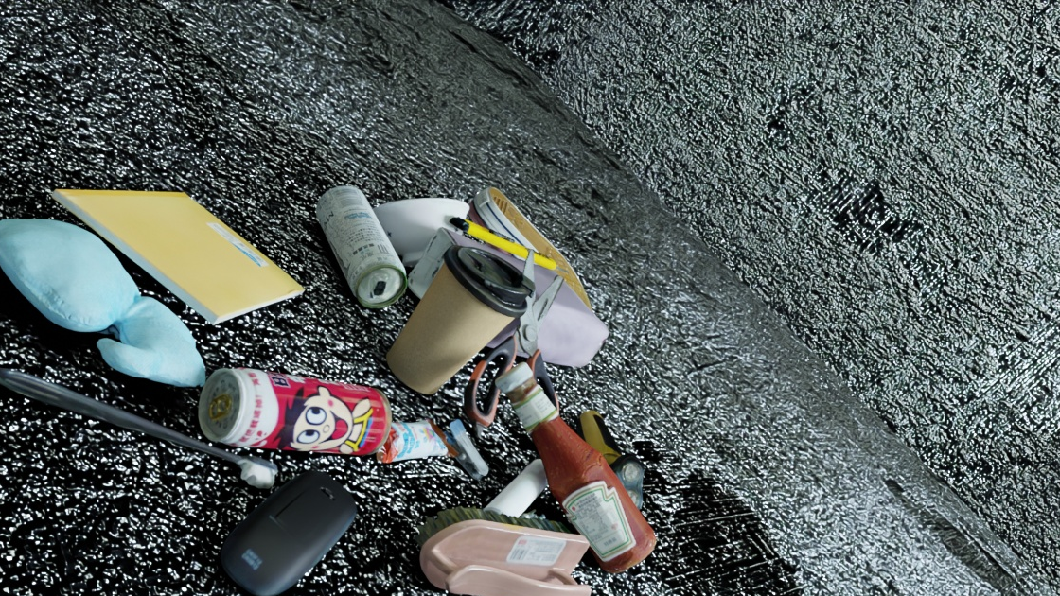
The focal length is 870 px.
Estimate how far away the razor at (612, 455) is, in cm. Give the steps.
Edge pixels: (579, 416), (643, 498)
Real size across the view ≈ 11.0 cm
Apparent size = sqrt((643 - 579)^2 + (498 - 416)^2) = 104 px
Distance from the camera = focal length * real size / apparent size = 870 * 11.0 / 104 = 92.0 cm
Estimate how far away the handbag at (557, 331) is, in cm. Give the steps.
Edge pixels: (423, 256), (598, 352)
Real size across the view ≈ 23.0 cm
Apparent size = sqrt((598 - 423)^2 + (352 - 256)^2) = 200 px
Distance from the camera = focal length * real size / apparent size = 870 * 23.0 / 200 = 100.0 cm
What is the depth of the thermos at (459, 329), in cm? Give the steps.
Edge pixels: (498, 256), (419, 393)
Real size across the view ≈ 14.9 cm
Apparent size = sqrt((498 - 419)^2 + (393 - 256)^2) = 158 px
Distance from the camera = focal length * real size / apparent size = 870 * 14.9 / 158 = 82.0 cm
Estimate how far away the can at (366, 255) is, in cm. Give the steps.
Edge pixels: (332, 188), (391, 305)
Real size across the view ≈ 13.8 cm
Apparent size = sqrt((391 - 332)^2 + (305 - 188)^2) = 131 px
Distance from the camera = focal length * real size / apparent size = 870 * 13.8 / 131 = 91.6 cm
